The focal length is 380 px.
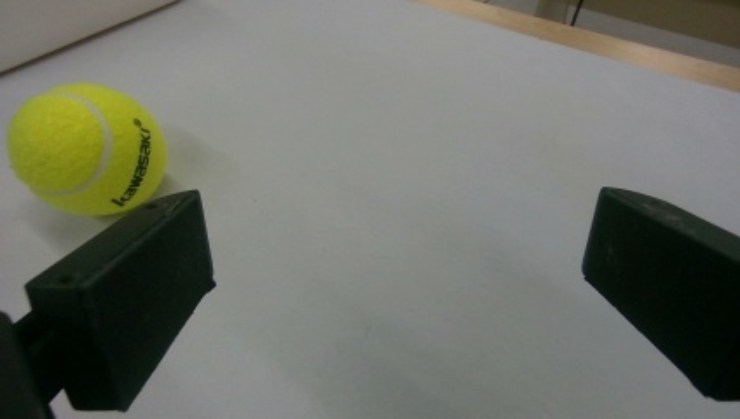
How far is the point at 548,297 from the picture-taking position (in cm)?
18.1

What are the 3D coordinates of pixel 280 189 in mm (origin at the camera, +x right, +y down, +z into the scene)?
(-53, -12, 227)

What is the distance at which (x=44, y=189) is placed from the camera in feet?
0.568

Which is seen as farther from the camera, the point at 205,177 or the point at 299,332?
the point at 205,177

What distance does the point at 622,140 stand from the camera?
0.844 feet

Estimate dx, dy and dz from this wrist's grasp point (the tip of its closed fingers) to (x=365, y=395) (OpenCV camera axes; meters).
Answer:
(-0.010, 0.069, 0.041)

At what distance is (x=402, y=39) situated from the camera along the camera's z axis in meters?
0.353

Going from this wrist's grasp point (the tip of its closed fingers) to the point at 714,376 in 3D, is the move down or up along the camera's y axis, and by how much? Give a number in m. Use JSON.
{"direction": "down", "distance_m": 0.021}

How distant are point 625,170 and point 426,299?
0.161 m

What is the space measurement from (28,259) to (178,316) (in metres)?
0.181

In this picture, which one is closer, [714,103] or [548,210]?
[548,210]

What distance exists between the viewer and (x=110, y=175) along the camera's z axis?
0.584 ft

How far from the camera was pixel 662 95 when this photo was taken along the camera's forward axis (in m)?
0.293

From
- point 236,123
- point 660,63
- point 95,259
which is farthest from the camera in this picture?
point 660,63

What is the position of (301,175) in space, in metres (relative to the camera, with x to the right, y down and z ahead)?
(-0.042, -0.021, 0.235)

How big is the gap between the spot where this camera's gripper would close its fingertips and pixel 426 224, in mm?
101

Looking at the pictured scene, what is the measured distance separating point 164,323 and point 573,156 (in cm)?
25.1

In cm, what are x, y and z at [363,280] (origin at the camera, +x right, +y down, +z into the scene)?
(-0.3, 3.5, 18.8)

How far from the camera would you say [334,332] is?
17.0 centimetres

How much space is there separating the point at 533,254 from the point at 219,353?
159 millimetres

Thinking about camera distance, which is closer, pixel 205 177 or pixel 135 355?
pixel 135 355

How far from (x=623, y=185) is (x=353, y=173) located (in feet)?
0.540

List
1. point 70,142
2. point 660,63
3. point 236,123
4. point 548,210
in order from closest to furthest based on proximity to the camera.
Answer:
point 70,142, point 548,210, point 236,123, point 660,63

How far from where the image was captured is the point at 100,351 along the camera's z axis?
0.187 feet

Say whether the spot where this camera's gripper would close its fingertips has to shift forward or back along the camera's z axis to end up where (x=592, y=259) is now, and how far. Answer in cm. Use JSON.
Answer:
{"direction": "back", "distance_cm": 2.6}

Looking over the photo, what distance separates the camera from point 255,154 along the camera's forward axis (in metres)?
0.248
